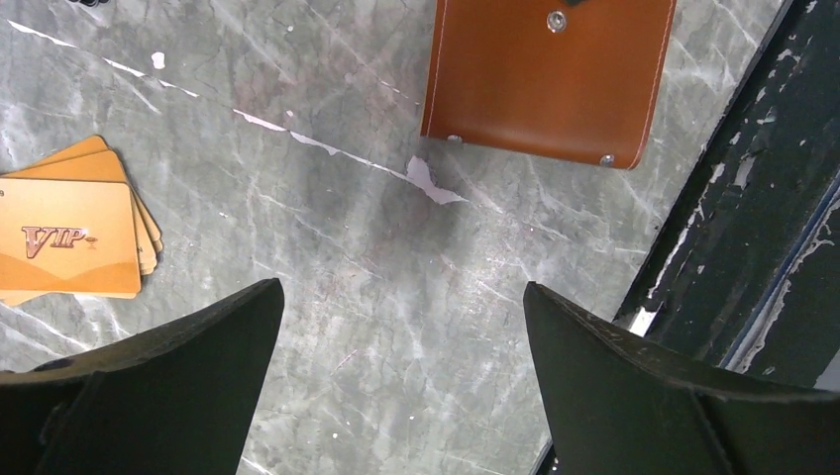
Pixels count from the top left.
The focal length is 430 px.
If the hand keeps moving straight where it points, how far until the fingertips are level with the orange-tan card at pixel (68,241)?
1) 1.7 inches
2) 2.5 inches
1)

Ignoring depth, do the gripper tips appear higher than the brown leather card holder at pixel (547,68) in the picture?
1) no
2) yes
1)

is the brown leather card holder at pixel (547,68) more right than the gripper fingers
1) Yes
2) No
1)

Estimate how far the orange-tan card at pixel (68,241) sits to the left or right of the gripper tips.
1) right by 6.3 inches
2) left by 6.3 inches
2)

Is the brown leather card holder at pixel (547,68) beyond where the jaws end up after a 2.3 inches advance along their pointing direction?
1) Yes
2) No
1)

